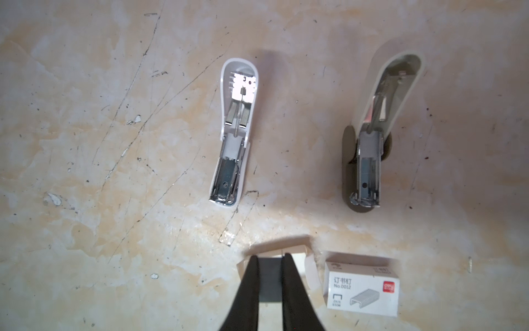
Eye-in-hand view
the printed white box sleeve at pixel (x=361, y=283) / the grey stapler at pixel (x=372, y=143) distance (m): 0.103
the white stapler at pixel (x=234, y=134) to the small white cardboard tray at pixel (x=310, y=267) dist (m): 0.120
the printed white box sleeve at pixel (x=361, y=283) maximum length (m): 0.057
